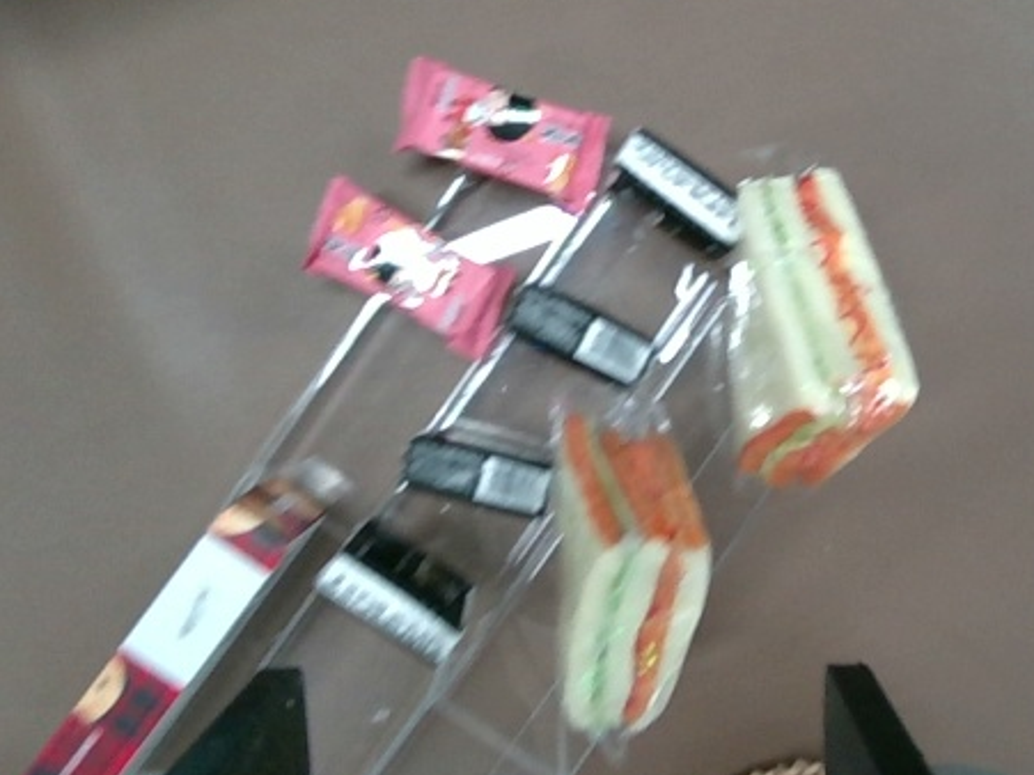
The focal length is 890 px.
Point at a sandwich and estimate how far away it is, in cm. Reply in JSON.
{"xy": [826, 379], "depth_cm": 33.3}
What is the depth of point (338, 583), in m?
0.43
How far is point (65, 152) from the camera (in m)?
0.56
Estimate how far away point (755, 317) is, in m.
0.39
